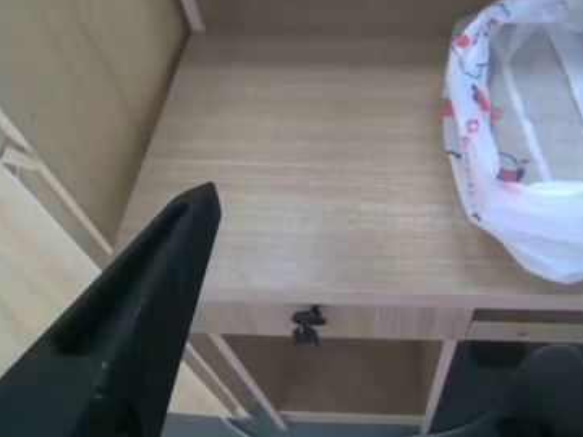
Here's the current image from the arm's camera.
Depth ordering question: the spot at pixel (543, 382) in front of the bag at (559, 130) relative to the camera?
No

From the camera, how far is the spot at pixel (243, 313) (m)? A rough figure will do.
0.52 m

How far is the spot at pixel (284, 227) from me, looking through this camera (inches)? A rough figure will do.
19 in

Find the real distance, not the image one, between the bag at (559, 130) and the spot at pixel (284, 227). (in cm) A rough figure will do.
28 cm

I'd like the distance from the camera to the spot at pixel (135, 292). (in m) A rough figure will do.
0.10 m

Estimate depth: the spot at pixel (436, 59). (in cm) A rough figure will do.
57 cm

